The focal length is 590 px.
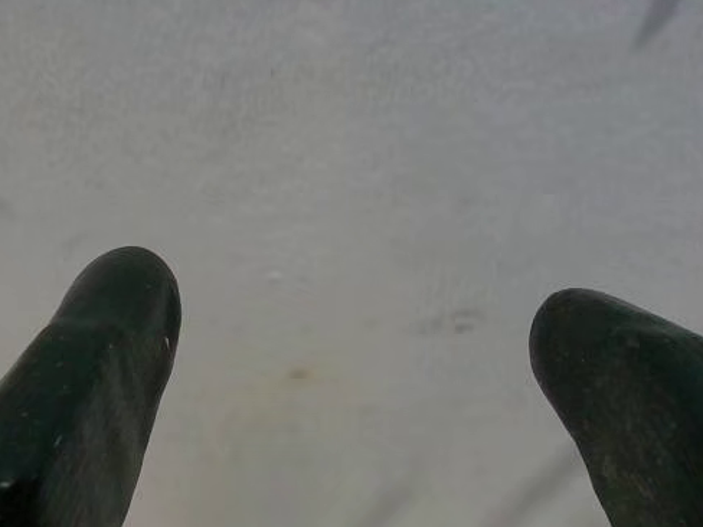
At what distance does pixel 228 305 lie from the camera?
238 mm

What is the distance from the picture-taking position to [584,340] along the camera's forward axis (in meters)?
0.089

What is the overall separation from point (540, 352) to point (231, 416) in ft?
0.689

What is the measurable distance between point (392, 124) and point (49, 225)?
0.126 metres

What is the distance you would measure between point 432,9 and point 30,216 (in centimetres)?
15.2

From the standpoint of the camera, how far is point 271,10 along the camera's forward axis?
169mm

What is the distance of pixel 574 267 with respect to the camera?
24.5cm

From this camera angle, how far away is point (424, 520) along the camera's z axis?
1.195ft

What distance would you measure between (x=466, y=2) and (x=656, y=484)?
0.477 ft

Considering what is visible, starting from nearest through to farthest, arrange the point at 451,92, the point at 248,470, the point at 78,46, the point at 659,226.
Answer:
the point at 78,46 → the point at 451,92 → the point at 659,226 → the point at 248,470

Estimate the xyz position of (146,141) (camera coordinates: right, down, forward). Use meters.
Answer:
(-0.067, -0.040, 0.190)

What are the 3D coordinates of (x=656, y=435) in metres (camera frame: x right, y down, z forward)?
(0.037, 0.021, 0.072)

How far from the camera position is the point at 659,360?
0.074m

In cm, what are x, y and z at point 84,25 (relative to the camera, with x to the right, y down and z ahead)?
(-7.7, -6.9, 16.5)

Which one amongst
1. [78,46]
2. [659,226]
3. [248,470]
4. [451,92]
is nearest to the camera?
[78,46]

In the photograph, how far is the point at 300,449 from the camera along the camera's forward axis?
30.5 centimetres

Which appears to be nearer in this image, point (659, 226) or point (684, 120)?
point (684, 120)

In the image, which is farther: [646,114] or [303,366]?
[303,366]

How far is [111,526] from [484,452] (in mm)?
279

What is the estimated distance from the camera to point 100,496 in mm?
68

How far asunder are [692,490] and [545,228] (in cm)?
17.2

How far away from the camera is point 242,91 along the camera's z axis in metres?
0.183

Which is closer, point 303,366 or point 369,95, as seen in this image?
point 369,95
